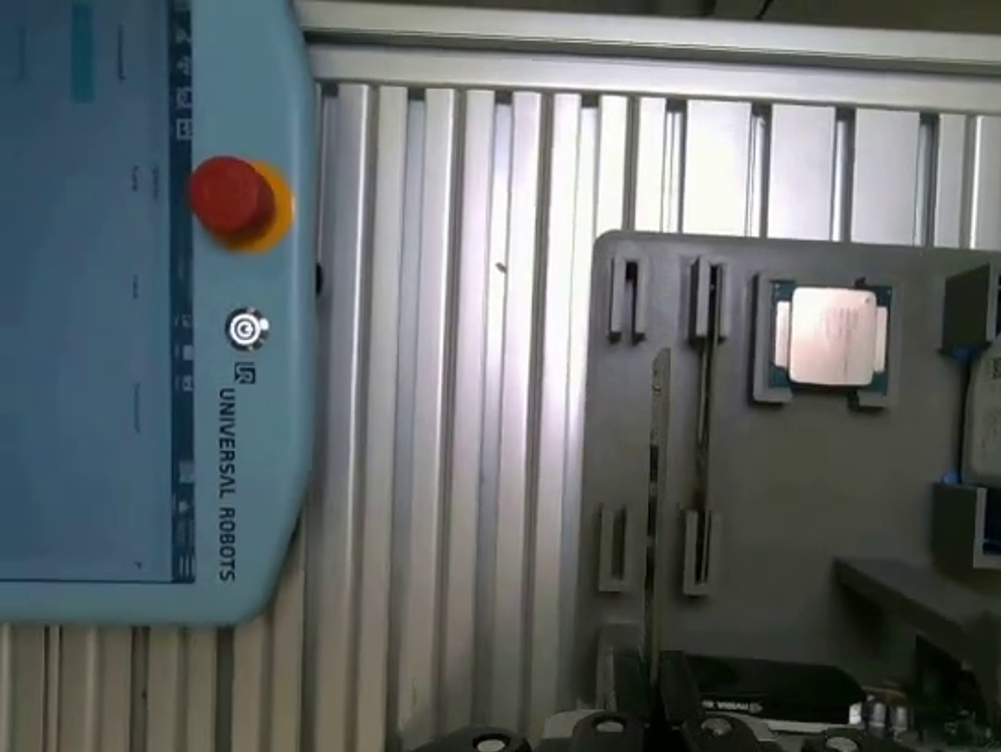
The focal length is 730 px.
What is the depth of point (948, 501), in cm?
31.9
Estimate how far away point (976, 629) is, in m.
0.211
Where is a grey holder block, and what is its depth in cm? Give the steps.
Position in the image: (970, 291)
Edge pixels: (970, 270), (970, 350)
Size in the image = 350 - 270 = 80 px
Real size ≈ 3.4 cm
Distance from the camera = focal length × real size / size in the image = 730 × 3.4 / 80 = 31.0 cm
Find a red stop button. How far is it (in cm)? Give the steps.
Position in the image: (231, 198)
Edge pixels: (204, 224), (258, 171)
Size in the image = √((258 - 204)² + (224 - 171)²) = 76 px
Real size ≈ 2.9 cm
Distance from the camera = focal length × real size / size in the image = 730 × 2.9 / 76 = 27.9 cm
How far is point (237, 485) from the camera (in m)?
0.296
